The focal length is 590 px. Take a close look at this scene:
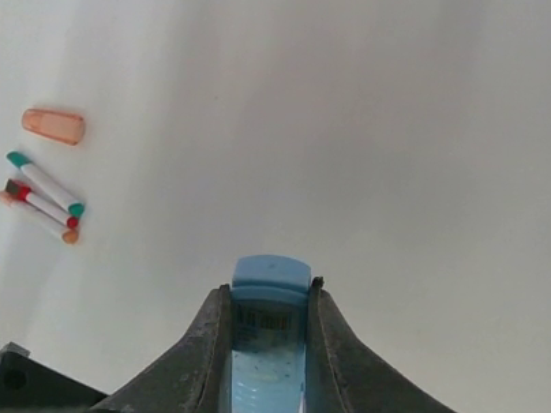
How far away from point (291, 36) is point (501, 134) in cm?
16.6

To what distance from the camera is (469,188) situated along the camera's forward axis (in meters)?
0.334

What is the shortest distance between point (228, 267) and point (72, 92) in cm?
24.9

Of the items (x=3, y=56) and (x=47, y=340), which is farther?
(x=3, y=56)

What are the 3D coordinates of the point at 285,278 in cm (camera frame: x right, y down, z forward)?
(0.2, 1.7, 13.9)

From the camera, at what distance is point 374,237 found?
14.20 inches

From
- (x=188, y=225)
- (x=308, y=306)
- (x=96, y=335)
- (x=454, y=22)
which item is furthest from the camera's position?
(x=96, y=335)

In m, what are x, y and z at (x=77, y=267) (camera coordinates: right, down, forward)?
(-0.172, 0.053, 0.508)

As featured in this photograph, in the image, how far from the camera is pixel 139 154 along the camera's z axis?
1.593 feet

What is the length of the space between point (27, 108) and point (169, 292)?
10.55 inches

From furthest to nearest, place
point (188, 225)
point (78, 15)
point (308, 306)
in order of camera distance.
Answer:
point (78, 15) > point (188, 225) > point (308, 306)

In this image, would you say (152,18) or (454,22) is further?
(152,18)

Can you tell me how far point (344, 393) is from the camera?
0.270 ft

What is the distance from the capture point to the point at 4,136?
0.598 metres

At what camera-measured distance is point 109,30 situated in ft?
1.737

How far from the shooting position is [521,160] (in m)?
0.321

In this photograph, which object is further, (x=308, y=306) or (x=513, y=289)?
(x=513, y=289)

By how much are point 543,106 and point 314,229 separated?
0.503ft

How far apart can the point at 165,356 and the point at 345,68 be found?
0.321 meters

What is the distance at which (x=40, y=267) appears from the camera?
0.535m

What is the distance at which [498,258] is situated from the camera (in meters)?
0.319

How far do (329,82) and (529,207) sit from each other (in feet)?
0.506

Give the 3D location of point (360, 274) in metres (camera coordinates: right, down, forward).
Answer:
(0.053, 0.042, 0.362)
